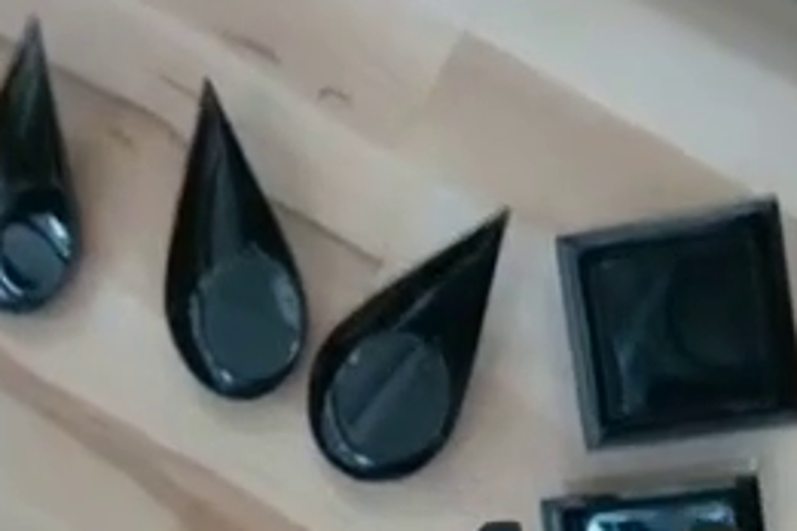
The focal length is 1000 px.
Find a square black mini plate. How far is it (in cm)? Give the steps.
Location: (676, 279)
Endpoints: (573, 340), (793, 308)
Apparent size = sqrt((793 - 573)**2 + (340 - 308)**2) = 222 px
Physical size ~ 6.2 cm
Distance = focal length * physical size / apparent size = 1000 * 6.2 / 222 = 27.9 cm
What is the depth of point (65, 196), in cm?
32.8
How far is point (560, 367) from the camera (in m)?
0.299
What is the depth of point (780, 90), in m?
0.277
